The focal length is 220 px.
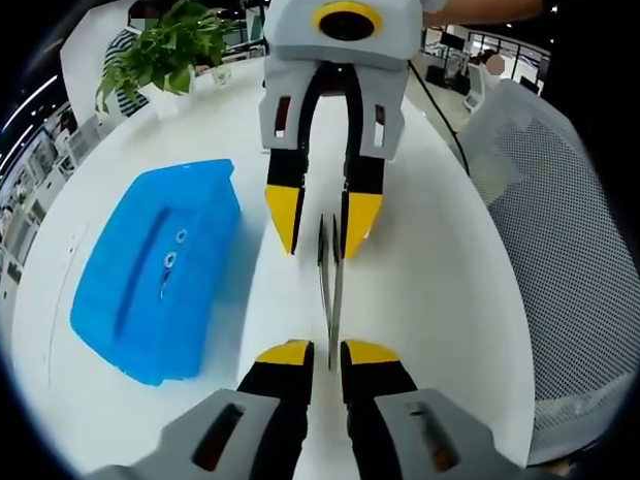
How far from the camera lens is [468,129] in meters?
0.24

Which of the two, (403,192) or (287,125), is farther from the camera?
(403,192)

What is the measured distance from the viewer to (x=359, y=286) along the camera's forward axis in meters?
0.15

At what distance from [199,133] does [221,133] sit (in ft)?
0.19

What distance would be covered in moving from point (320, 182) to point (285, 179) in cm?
9.9

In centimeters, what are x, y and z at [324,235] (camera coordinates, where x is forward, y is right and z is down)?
(17.7, 0.4, -0.3)

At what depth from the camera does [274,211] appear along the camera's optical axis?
0.13 m

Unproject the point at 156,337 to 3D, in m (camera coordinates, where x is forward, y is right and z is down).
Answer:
(0.077, -0.081, 0.047)

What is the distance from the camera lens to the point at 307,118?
116mm

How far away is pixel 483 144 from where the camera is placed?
0.23m

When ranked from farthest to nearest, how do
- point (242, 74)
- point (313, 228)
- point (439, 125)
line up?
point (439, 125) → point (242, 74) → point (313, 228)

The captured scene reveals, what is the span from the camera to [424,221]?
0.603ft

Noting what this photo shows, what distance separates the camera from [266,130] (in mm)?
111

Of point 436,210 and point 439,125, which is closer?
point 436,210

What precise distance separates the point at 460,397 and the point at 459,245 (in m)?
0.13

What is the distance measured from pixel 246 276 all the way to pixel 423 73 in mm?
5320

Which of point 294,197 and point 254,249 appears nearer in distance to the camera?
point 294,197

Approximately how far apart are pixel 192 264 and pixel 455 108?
3.96 m

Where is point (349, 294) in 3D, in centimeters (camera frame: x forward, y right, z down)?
(14.7, 2.0, 3.8)

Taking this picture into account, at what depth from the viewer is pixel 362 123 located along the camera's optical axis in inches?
4.28

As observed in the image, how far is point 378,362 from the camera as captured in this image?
0.09 metres

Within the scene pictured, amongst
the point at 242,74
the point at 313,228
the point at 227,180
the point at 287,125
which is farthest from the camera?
the point at 242,74

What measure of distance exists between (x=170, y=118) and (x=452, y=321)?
0.70 meters
